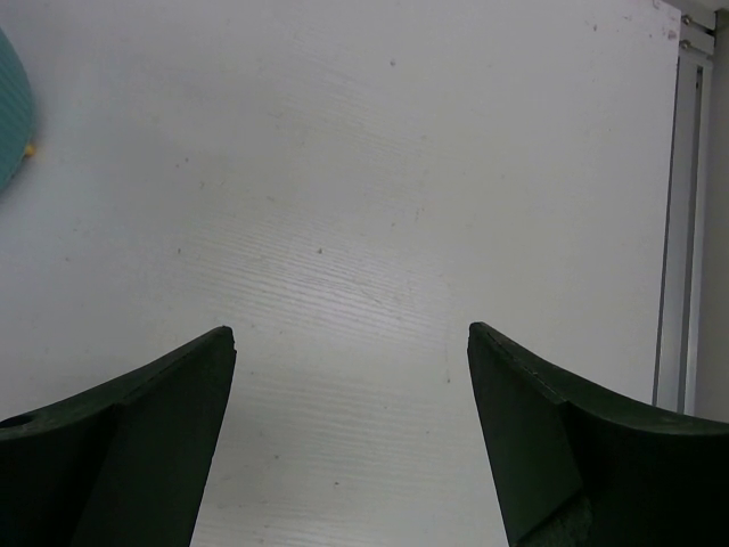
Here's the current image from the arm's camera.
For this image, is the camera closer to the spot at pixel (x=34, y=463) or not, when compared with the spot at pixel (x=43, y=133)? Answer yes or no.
yes
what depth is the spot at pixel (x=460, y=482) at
about 29.9 cm
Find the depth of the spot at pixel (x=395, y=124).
about 32.3 cm
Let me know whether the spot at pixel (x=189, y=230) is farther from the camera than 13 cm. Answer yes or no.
yes
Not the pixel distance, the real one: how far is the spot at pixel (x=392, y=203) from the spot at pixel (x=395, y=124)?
about 5.9 cm
